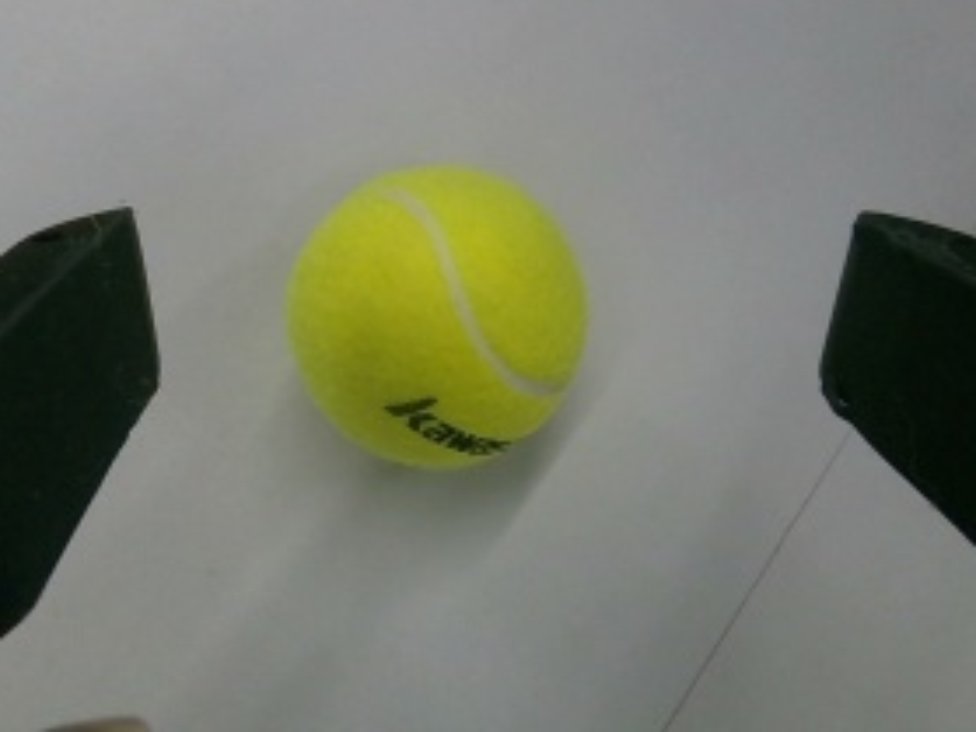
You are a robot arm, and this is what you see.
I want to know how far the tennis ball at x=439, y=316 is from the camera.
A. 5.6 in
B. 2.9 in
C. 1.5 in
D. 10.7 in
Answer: A
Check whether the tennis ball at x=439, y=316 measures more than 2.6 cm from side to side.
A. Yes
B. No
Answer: A
